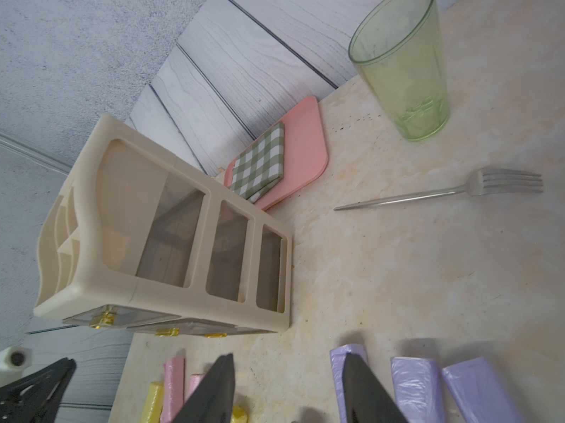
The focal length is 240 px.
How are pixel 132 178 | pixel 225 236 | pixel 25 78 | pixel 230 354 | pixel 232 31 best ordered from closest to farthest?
pixel 230 354 < pixel 132 178 < pixel 225 236 < pixel 232 31 < pixel 25 78

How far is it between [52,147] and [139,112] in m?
0.31

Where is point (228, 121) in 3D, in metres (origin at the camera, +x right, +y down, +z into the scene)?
(-0.129, -0.201, 0.587)

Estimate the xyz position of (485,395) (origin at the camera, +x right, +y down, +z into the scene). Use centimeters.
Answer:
(15.2, 12.8, 16.6)

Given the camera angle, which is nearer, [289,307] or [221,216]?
[221,216]

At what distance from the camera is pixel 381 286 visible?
0.893ft

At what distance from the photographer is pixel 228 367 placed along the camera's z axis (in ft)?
0.27

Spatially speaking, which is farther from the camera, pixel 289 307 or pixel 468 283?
pixel 289 307

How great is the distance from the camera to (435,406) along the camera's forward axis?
182 mm

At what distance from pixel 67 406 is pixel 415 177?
938mm

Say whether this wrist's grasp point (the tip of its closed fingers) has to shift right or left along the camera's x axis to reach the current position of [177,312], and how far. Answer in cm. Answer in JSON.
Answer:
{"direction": "left", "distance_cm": 9.8}

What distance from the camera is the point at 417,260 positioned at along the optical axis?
25.7 cm

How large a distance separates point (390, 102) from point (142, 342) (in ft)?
2.49

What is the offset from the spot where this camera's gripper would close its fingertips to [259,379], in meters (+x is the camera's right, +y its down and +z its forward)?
(-0.037, 0.173, 0.243)

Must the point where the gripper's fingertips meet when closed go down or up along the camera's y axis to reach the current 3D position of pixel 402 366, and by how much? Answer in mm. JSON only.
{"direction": "down", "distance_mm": 78}

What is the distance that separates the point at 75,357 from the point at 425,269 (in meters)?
0.87

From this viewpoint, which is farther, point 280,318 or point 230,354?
point 280,318

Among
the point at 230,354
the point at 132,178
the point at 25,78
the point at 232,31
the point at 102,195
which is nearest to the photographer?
the point at 230,354

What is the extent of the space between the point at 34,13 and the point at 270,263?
564 millimetres

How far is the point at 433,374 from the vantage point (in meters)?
0.19

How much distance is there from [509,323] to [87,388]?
0.93m

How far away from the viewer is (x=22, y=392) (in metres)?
0.30

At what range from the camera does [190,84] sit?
523 mm

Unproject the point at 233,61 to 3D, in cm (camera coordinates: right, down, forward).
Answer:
(-9.4, -27.1, 48.0)

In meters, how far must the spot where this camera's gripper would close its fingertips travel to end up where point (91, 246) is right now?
0.17

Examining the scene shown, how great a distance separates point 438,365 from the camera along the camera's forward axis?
0.684 feet

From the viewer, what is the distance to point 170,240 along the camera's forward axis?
232mm
